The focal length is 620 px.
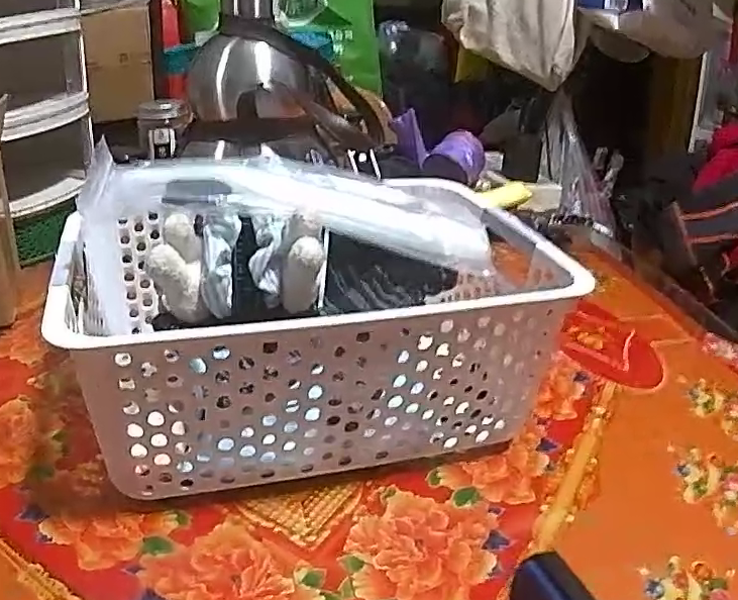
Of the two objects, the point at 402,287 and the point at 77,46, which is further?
the point at 77,46

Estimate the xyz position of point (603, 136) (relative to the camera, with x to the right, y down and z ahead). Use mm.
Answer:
(451, -312, 1096)

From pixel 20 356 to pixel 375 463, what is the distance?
1.006 feet

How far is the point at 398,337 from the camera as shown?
1.004 ft

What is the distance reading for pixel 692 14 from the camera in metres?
0.87

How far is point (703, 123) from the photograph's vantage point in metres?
2.11

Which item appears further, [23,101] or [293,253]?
[23,101]

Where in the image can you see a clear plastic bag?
[365,210]

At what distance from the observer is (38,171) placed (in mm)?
587

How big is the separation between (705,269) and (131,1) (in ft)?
3.31

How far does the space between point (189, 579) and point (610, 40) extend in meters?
1.08

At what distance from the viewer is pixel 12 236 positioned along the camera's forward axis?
1.749 ft

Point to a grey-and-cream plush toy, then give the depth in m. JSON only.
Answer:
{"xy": [303, 267], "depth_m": 0.332}

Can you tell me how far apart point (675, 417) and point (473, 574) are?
0.25 metres

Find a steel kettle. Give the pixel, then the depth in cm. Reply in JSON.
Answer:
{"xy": [265, 79], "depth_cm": 50.7}

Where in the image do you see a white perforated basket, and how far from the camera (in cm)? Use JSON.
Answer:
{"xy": [315, 392], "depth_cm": 31.0}

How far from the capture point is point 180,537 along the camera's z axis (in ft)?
1.02

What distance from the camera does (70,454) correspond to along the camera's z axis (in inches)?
14.14

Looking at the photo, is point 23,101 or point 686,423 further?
point 23,101

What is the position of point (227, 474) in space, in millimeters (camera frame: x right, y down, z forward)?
(-76, 95, 323)

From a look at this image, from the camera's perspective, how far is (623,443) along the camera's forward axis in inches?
16.49
